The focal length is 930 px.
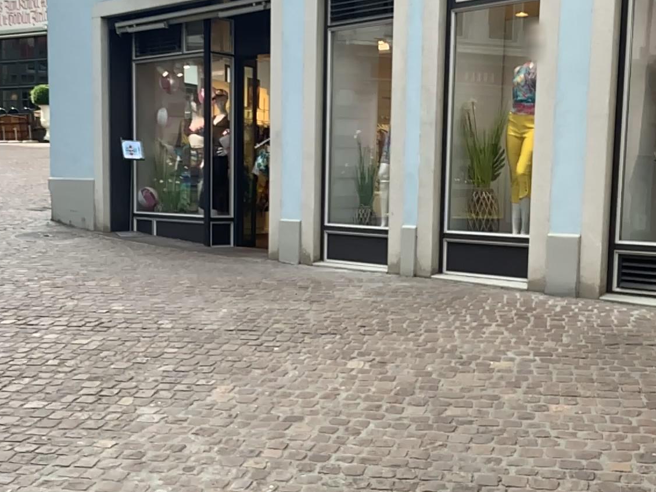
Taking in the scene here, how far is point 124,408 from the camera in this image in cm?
447

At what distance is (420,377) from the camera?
4.78m

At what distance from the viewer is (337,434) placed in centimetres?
404

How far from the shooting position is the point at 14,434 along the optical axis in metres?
4.19

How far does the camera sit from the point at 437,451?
3792 millimetres

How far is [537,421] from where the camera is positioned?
4080mm

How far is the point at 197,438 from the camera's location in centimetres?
404

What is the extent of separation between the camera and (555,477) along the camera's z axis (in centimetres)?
348
